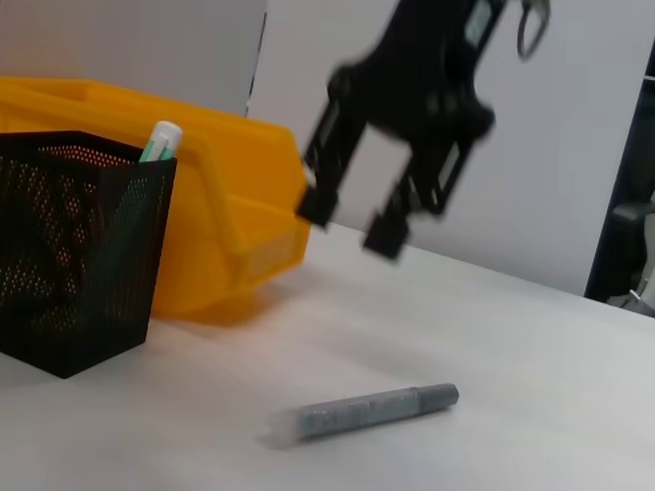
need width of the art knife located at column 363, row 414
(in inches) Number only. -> 0.6
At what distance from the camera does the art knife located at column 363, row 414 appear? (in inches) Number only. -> 16.3
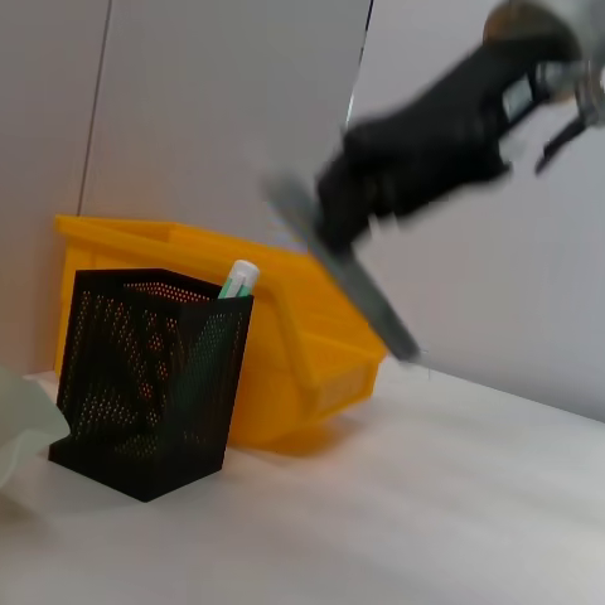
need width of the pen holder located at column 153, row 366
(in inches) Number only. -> 3.9
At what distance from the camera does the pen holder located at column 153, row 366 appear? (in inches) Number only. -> 15.7
